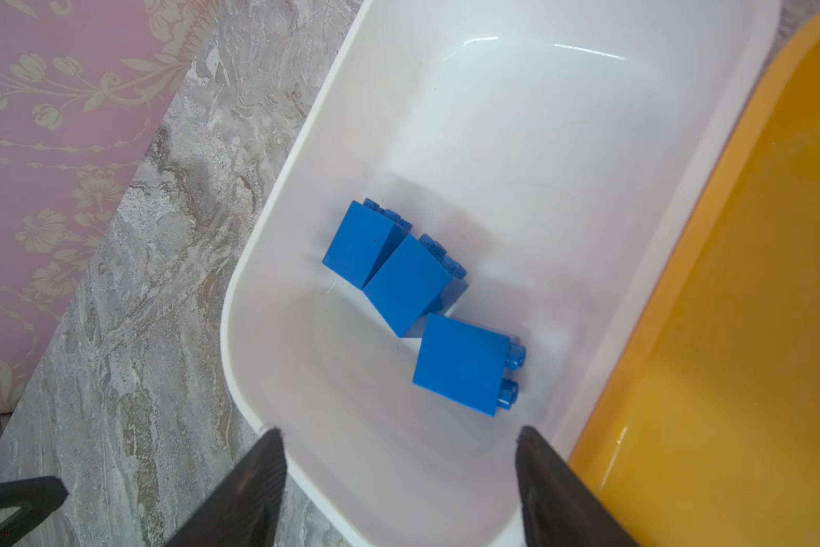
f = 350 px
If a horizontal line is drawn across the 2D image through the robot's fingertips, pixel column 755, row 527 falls below it.
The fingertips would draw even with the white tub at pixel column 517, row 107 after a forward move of 147 millimetres.
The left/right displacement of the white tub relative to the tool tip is 70 millimetres right.
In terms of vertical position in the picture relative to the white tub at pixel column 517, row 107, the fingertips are further down.
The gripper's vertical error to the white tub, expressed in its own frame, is 65 millimetres up.
